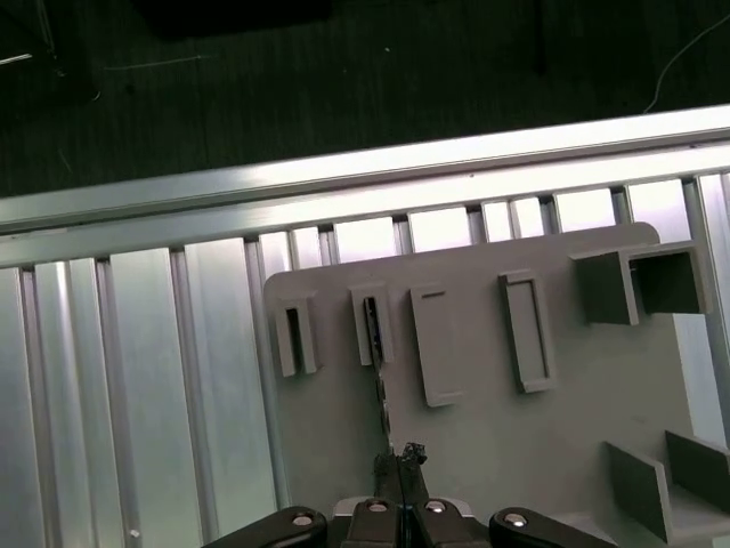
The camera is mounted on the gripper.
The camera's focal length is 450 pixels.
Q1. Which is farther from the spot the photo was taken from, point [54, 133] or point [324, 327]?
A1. point [54, 133]

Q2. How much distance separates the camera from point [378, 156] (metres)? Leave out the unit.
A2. 0.239

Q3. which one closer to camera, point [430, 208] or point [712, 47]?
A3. point [430, 208]

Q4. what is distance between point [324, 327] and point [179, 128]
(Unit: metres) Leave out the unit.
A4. 0.993

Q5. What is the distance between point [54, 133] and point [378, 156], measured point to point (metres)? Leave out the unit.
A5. 1.124

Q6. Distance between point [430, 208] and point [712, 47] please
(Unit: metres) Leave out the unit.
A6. 1.299

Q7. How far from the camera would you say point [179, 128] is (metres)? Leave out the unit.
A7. 1.051

